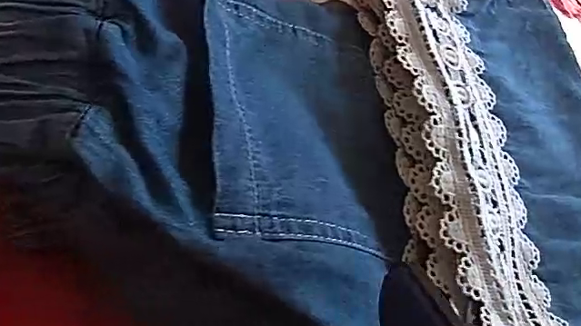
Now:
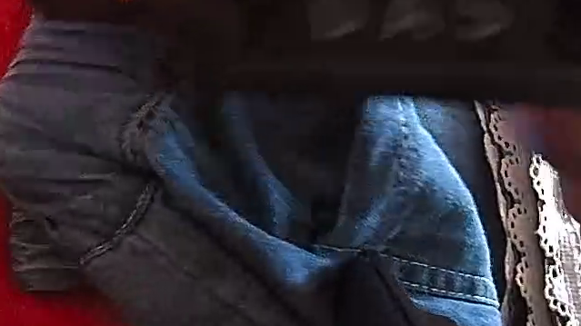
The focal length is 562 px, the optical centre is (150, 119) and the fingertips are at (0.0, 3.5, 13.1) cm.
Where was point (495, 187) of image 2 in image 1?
[394, 151]
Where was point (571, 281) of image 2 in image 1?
[469, 223]
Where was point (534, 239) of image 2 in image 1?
[431, 190]
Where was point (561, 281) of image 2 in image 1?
[458, 224]
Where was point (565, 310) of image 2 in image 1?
[461, 247]
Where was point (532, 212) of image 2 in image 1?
[431, 169]
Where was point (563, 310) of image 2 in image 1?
[459, 248]
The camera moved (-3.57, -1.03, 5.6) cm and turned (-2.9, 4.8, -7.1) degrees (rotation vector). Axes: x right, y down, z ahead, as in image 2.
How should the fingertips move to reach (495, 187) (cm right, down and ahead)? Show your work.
Same point in image 1: (394, 151)
Lens distortion: too large to triangulate
Depth by eye: about 15.9 cm
Right of the camera: about 11.4 cm
Down from the camera: about 2.3 cm
From the fingertips = (right, down, depth) - fingertips = (11.4, 2.3, 15.9) - (0.0, 3.5, 13.1) = (11.4, -1.2, 2.8) cm
Between the fingers? no
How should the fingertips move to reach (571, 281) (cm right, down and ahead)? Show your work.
Same point in image 1: (469, 223)
Lens distortion: too large to triangulate
Depth by eye: about 13.5 cm
Right of the camera: about 13.3 cm
Down from the camera: about 5.1 cm
From the fingertips = (right, down, depth) - fingertips = (13.3, 5.1, 13.5) - (0.0, 3.5, 13.1) = (13.3, 1.6, 0.4) cm
Between the fingers? no
